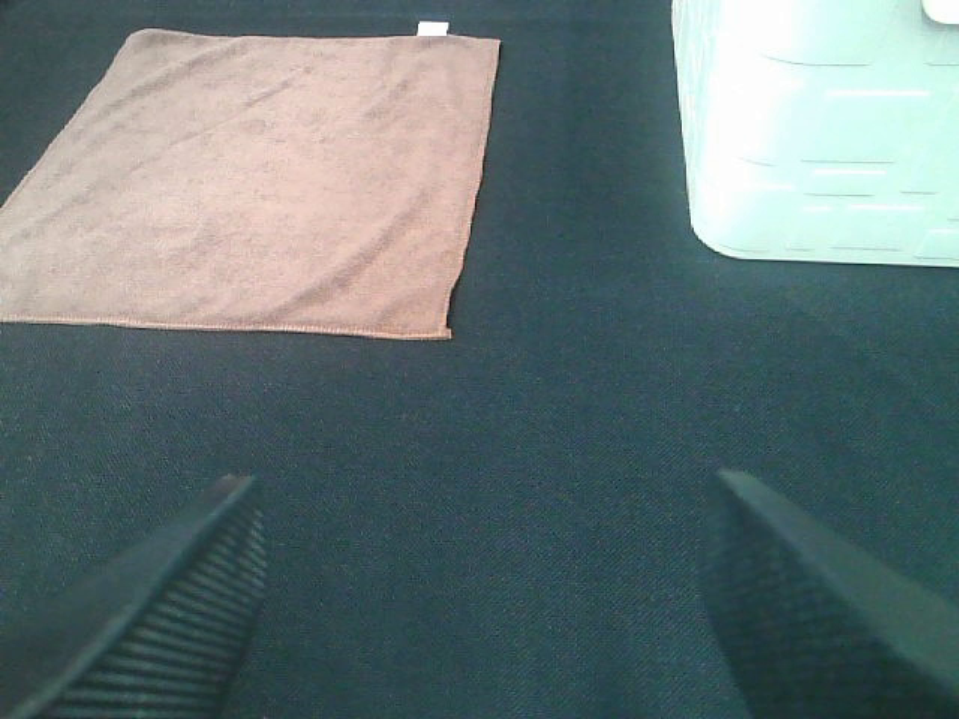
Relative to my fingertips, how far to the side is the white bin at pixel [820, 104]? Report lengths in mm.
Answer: 174 millimetres to the right
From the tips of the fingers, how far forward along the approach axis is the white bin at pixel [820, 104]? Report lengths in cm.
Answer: 28.6 centimetres
